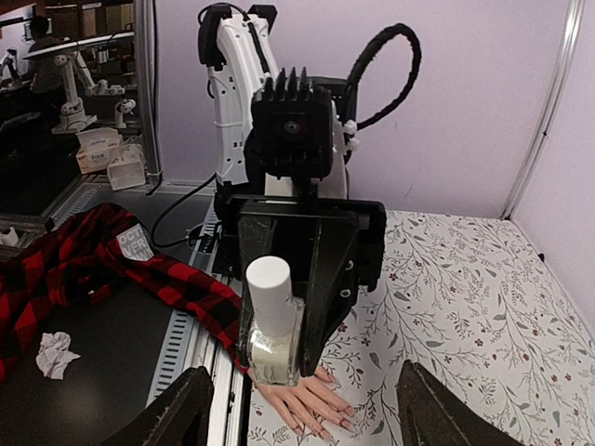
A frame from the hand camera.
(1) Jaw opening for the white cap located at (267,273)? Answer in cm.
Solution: 1.4
